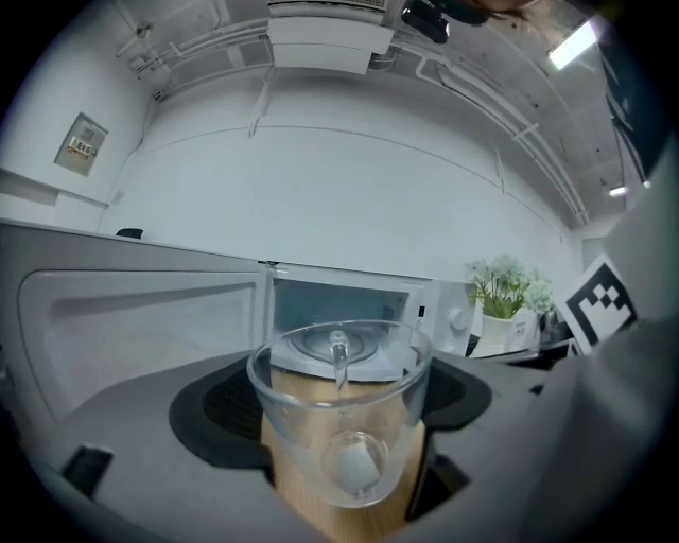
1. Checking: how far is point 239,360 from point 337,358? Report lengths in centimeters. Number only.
6.3
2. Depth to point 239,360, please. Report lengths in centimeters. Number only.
7.9
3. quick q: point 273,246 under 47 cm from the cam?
no
